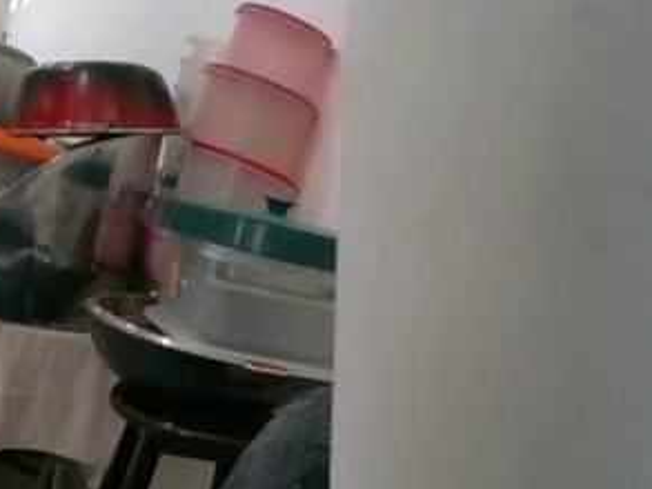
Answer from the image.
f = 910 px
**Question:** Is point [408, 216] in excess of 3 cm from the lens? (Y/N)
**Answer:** Y

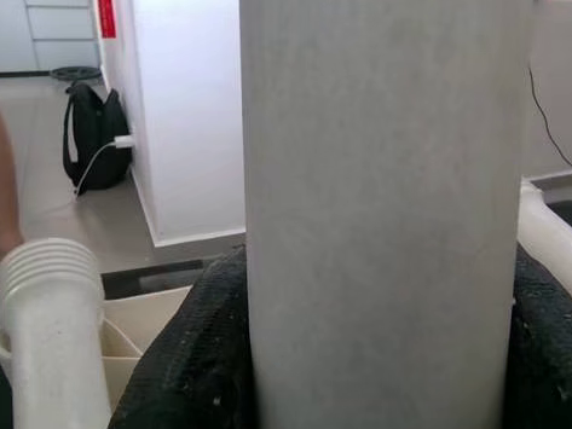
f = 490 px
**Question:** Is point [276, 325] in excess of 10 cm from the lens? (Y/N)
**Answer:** N

